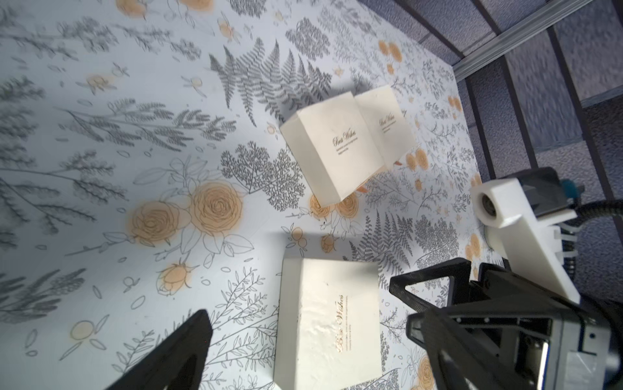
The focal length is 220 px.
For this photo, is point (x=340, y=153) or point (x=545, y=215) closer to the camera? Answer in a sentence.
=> Of point (x=340, y=153) and point (x=545, y=215), the camera is closer to point (x=545, y=215).
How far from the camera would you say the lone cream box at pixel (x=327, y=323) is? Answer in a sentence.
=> From the viewpoint of this photo, the lone cream box at pixel (x=327, y=323) is 17.7 centimeters away.
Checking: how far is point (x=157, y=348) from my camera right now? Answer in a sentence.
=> Measured from the camera, point (x=157, y=348) is 7.0 centimeters away.
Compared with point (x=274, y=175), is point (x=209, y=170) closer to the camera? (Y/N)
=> Y.
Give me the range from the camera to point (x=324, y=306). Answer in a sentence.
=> In this image, the depth of point (x=324, y=306) is roughly 18.0 centimeters.
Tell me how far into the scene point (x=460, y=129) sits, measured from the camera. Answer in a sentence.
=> Point (x=460, y=129) has a depth from the camera of 54.4 centimeters.
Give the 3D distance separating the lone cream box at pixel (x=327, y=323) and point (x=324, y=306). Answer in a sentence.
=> The distance from the lone cream box at pixel (x=327, y=323) to point (x=324, y=306) is 1.2 centimeters.
